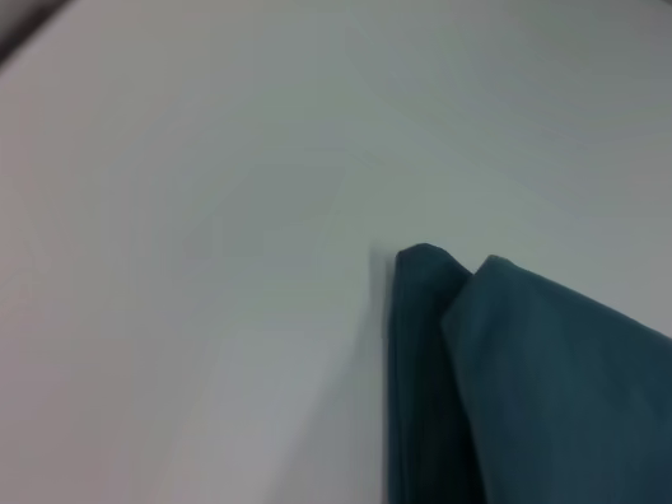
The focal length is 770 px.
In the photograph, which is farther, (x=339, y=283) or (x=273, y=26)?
(x=273, y=26)

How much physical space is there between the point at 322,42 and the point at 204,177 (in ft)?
0.51

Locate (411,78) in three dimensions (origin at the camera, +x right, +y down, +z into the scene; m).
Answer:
(0.047, -0.108, 0.481)

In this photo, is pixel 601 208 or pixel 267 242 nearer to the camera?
pixel 267 242

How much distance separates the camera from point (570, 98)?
571mm

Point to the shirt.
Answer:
(573, 402)

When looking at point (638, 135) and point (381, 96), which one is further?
point (638, 135)

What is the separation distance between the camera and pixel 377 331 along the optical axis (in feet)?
1.07

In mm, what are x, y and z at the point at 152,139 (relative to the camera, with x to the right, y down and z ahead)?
(-83, -51, 352)

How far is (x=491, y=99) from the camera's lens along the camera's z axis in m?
0.51

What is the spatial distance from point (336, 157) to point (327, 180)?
0.066 ft

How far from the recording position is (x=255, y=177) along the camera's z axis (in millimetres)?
360

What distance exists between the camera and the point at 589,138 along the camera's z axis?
1.742 ft

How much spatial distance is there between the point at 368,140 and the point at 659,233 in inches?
7.60

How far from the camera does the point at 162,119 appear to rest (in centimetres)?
36.3

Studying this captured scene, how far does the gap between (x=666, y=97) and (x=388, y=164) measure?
387 millimetres

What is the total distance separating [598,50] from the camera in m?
0.69

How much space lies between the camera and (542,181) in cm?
45.3
